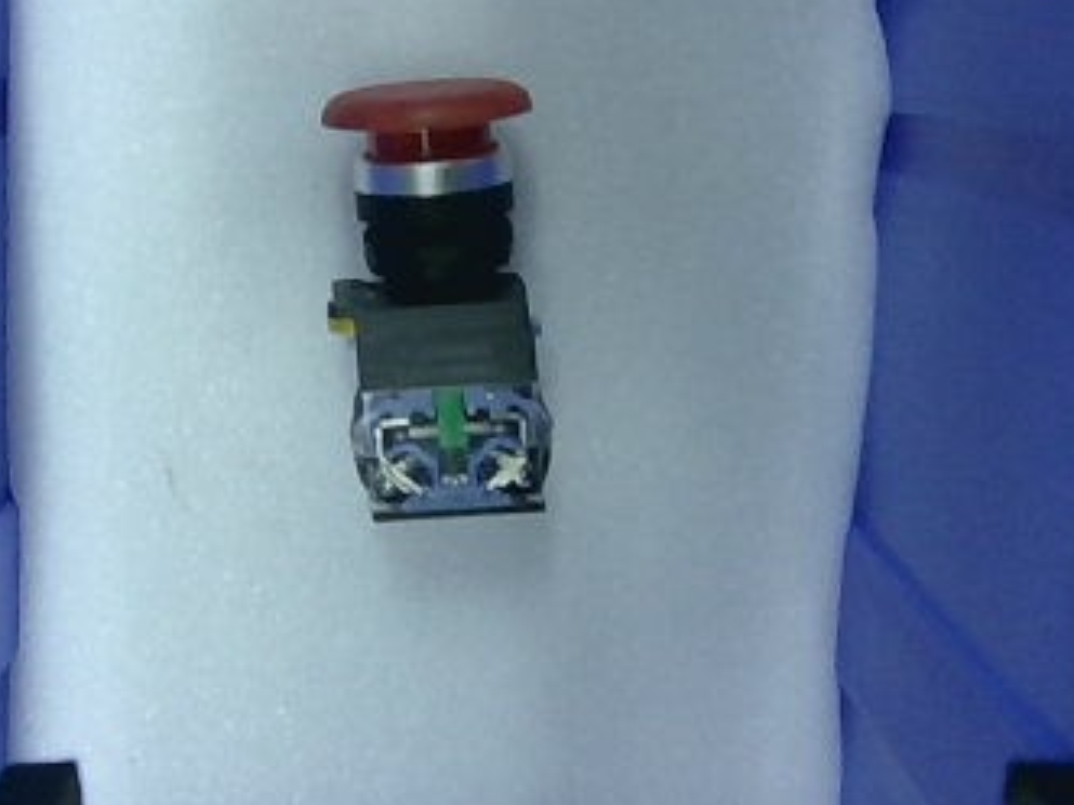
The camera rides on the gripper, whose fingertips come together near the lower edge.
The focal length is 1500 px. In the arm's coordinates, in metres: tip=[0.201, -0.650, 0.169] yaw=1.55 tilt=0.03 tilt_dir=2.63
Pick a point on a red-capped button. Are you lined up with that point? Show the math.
Red-capped button: pixel (420, 118)
Where the gripper would land: (505, 510)
Offset right in the picture ≈ -0.015 m
Offset up in the picture ≈ 0.073 m
Picture right, in the arm's axes = (cos(yaw), sin(yaw)) = (cos(1.55), sin(1.55)) = (0.021, 1.000)
Picture up, in the arm's axes = (-sin(yaw), cos(yaw)) = (-1.000, 0.021)
Move = offset right · picture right + offset up · picture up = -0.015 · (0.021, 1.000) + 0.073 · (-1.000, 0.021) = (-0.073, -0.013) m
Goal = tip + move = (0.201, -0.650) + (-0.073, -0.013) = (0.128, -0.663) m
Length of the move = √((-0.073)² + (-0.013)²) = 0.074 m
Lined up (within 0.02 m)? 0.074 ≥ 0.02, so no
